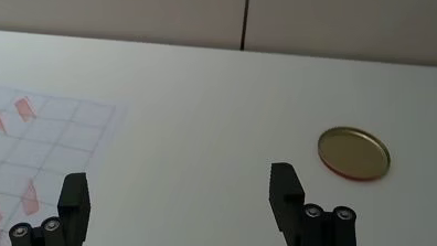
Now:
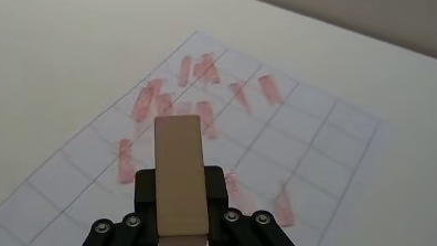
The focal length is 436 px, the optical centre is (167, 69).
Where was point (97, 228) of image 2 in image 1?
on the gripper
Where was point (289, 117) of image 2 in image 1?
[39, 126]
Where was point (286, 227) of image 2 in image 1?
[33, 214]
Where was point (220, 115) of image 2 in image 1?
out of view
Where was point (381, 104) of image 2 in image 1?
[116, 95]
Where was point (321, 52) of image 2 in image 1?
[70, 68]
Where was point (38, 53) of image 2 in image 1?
out of view
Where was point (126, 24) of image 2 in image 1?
out of view
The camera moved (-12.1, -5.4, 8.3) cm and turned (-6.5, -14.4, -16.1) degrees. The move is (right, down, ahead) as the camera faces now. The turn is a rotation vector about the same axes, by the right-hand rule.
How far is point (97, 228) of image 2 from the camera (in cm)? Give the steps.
In image 1: it moves with the camera, so can't triangulate
Depth by eye ≈ 15.0 cm
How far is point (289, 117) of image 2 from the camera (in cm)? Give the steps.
In image 1: (39, 126)
Lens distortion: small
With the camera's turn undone = (39, 126) rotated by (6.5, 14.4, 16.1) degrees = (148, 54)
Disparity in x = 148 - 289 = -141 px
Pixels from centre = 148 - 167 = -19 px
Depth = (focal length · move right - pixels from centre · move ahead) / disparity = (436 · (-12.1) - (-19) · 8.3) / (-141) = (-5275.6 - (-157.7)) / (-141) = -5117.9 / (-141) = 36.3 cm
